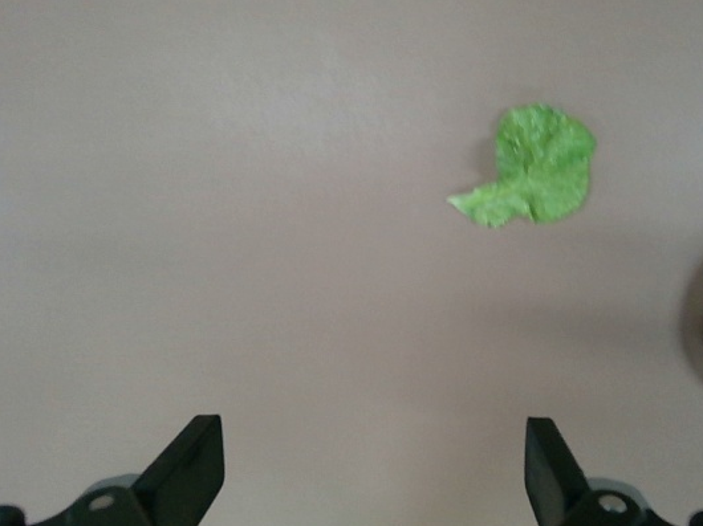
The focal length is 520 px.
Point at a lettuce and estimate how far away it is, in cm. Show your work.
Pixel: (544, 147)
Edges: (499, 225), (570, 118)
Span in the image = √((570 - 499)² + (225 - 118)²) = 128 px
Actual span ≈ 14.0 cm
Distance from the camera = focal length × actual span / span in the image = 520 × 14.0 / 128 = 56.9 cm
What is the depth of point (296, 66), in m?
0.59
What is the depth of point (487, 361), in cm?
62.5
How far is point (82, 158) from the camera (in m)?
0.64
